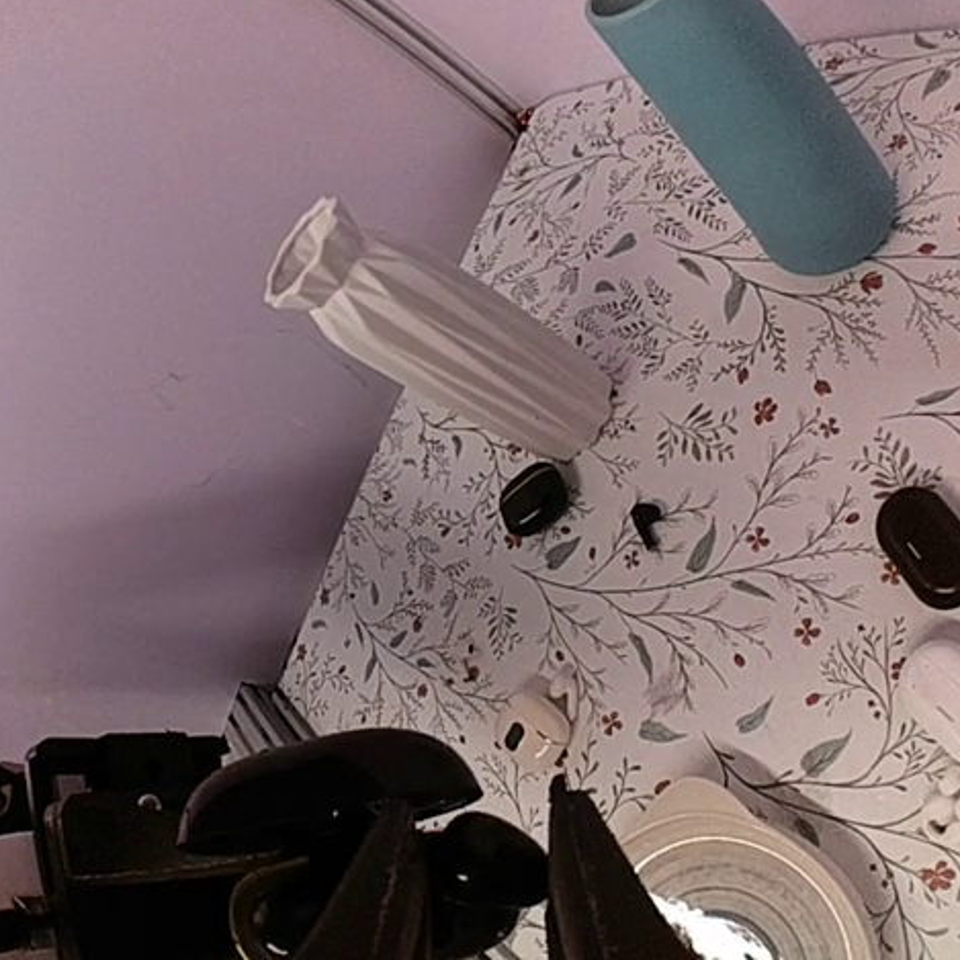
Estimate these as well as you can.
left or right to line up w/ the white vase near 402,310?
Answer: Hmm, left.
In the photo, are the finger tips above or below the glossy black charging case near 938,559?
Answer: In the photo, the finger tips are below the glossy black charging case near 938,559.
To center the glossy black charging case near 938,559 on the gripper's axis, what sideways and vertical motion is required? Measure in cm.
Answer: Move the gripper 21.4 cm right and 6.9 cm down.
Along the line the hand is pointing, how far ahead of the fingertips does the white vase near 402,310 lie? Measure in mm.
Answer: Close to 312 mm.
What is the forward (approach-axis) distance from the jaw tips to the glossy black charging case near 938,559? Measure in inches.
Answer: Approx. 6.5 in.
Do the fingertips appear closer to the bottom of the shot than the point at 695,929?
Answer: No.
